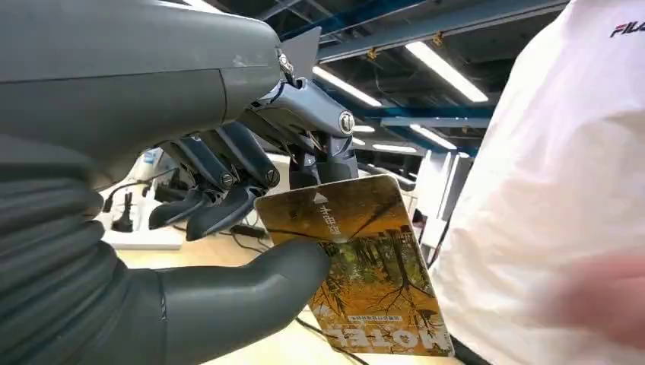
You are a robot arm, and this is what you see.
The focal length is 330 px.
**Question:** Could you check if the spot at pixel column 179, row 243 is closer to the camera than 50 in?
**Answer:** yep

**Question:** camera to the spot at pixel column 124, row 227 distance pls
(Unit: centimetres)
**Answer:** 61.0 cm

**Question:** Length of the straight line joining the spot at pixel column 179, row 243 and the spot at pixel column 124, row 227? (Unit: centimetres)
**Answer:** 11.5 cm

